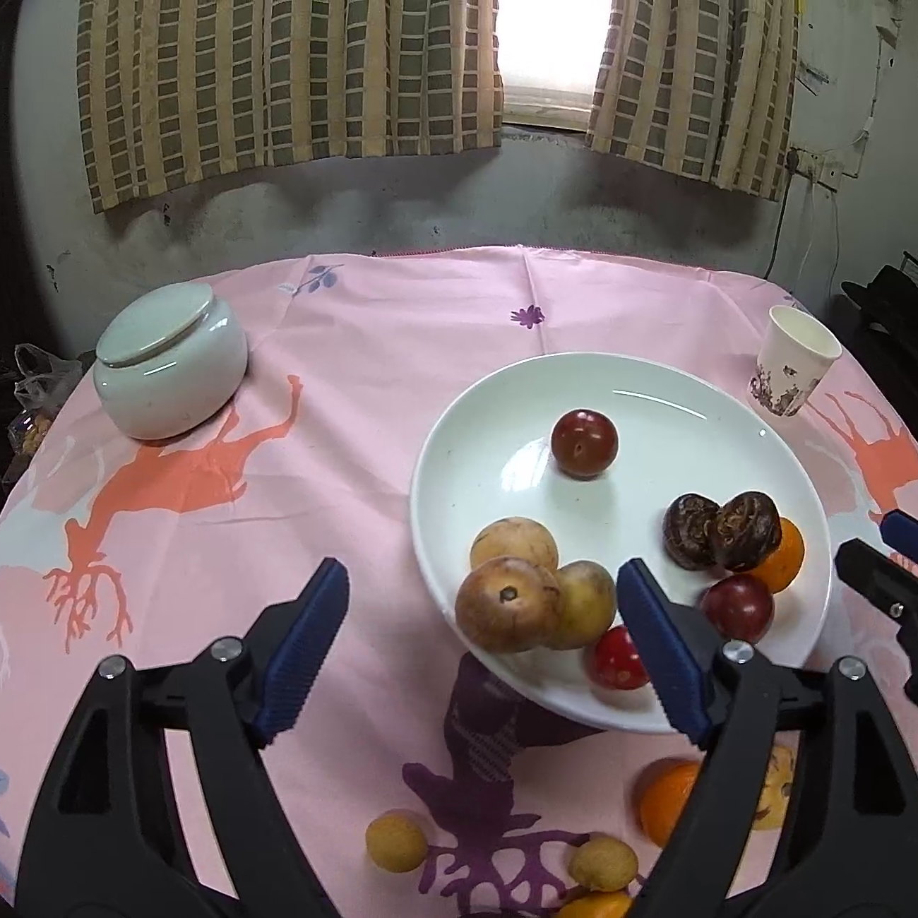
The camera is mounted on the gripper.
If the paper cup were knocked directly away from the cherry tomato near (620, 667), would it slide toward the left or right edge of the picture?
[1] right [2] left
[1] right
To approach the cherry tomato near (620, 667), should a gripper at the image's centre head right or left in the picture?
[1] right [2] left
[1] right
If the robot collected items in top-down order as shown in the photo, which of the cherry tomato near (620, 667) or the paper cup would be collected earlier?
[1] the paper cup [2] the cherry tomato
[1] the paper cup
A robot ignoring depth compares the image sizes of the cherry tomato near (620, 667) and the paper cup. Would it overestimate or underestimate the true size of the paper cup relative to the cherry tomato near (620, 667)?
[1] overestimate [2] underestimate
[2] underestimate
